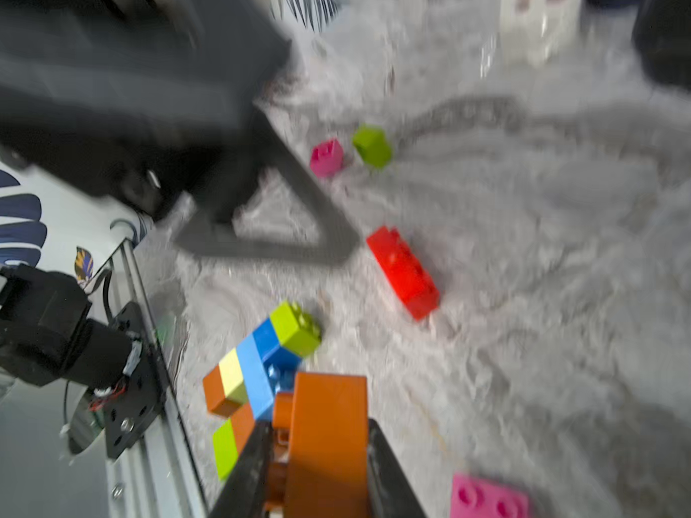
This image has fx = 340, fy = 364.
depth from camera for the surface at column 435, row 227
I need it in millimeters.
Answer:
280 millimeters.
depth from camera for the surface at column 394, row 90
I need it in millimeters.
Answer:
407 millimeters.
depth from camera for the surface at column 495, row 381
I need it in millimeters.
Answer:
205 millimeters.
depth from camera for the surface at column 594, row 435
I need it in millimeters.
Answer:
173 millimeters.
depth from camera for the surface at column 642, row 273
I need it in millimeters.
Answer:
197 millimeters.
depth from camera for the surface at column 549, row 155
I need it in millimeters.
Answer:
261 millimeters.
